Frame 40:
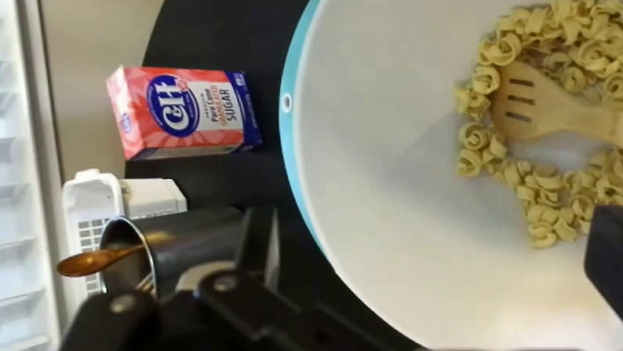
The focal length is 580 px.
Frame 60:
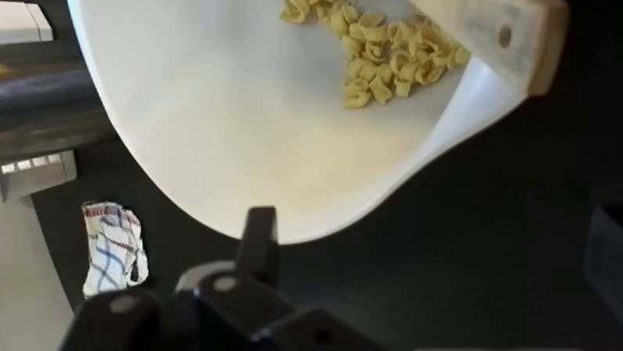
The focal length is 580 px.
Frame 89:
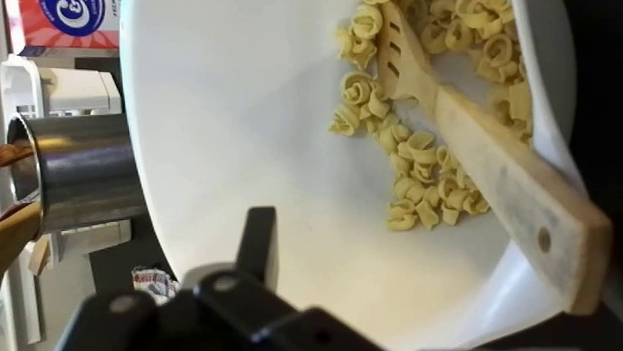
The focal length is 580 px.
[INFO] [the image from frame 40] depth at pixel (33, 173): 99.4 cm
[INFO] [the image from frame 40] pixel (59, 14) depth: 102.9 cm
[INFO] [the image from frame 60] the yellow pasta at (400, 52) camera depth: 37.1 cm
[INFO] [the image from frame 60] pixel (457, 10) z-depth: 20.4 cm
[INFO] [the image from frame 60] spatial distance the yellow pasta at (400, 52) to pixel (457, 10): 16.8 cm
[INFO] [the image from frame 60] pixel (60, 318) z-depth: 109.1 cm
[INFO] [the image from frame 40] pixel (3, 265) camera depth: 103.9 cm
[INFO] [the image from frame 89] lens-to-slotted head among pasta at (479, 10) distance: 30.9 cm
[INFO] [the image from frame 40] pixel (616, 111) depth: 38.3 cm
